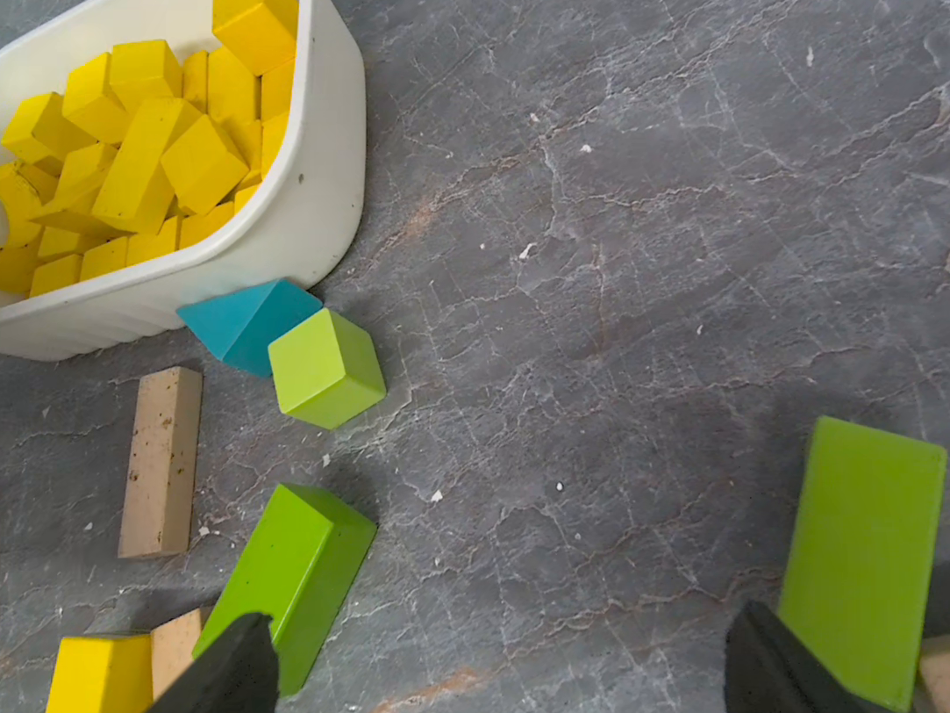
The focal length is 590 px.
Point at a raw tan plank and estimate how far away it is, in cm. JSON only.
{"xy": [169, 392], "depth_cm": 26.7}
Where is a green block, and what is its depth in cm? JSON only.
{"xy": [866, 531], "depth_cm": 14.6}
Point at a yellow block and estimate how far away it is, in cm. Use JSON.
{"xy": [99, 685], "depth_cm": 21.3}
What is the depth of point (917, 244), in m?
0.19
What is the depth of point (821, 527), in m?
0.15
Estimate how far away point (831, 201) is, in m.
0.20
